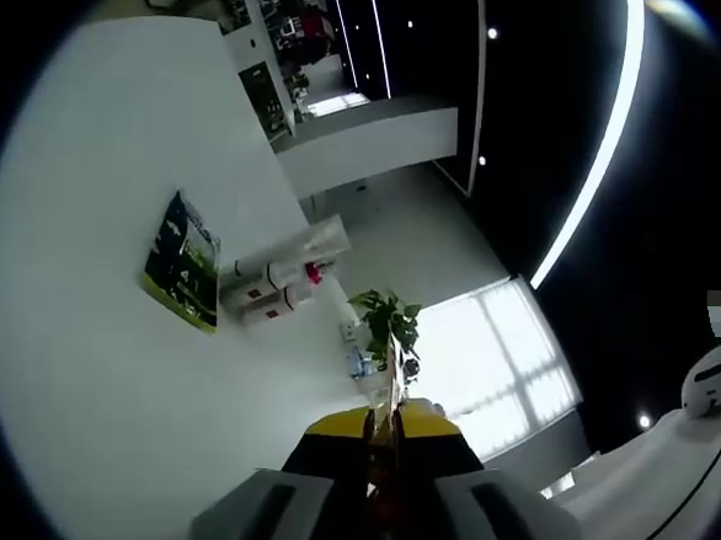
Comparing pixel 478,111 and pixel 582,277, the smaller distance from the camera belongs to pixel 582,277.
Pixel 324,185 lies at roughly 2.9 m from the camera.
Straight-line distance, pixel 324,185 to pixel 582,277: 3.0 m.
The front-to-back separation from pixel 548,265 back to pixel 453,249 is 1.1 m.
